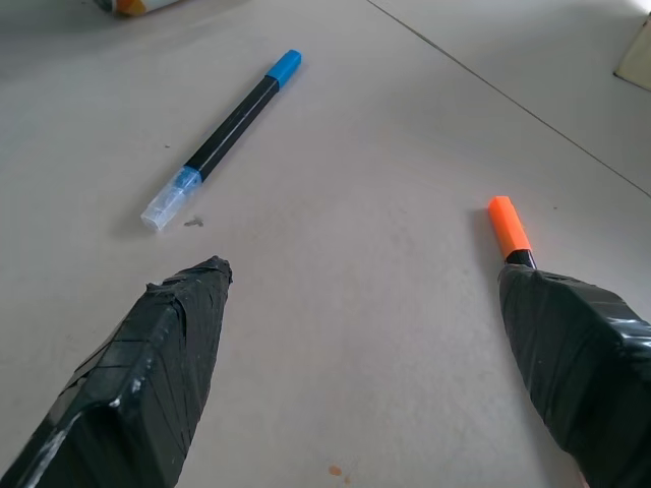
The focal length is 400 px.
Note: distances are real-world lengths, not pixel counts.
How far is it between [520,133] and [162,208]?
19.6cm

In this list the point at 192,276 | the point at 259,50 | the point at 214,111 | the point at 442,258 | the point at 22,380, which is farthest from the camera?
the point at 259,50

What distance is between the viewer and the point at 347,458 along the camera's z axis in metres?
0.135

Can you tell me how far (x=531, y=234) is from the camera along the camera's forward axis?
19.0 cm

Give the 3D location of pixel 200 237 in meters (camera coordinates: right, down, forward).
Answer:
(-0.053, -0.003, 0.175)

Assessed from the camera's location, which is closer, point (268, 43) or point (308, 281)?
point (308, 281)

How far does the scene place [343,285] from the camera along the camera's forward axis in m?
0.169

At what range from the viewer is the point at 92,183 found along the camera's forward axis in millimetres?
184

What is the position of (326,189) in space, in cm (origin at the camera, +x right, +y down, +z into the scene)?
(0.2, -2.6, 19.5)

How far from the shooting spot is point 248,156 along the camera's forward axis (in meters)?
0.201

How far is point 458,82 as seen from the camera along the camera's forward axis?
0.247 metres

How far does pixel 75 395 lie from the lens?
0.179 ft

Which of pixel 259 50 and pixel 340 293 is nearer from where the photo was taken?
pixel 340 293

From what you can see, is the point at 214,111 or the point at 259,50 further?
the point at 259,50

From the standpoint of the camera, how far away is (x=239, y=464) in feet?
0.430

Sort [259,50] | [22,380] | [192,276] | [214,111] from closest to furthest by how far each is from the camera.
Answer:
[192,276]
[22,380]
[214,111]
[259,50]

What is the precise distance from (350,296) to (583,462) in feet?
0.345

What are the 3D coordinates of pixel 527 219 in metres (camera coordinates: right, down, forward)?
(0.100, -0.012, 0.195)

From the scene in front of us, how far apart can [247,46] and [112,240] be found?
0.150 metres

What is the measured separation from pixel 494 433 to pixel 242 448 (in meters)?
0.089

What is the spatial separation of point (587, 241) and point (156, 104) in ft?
0.754

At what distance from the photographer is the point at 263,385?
0.145m

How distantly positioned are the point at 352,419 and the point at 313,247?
72 millimetres
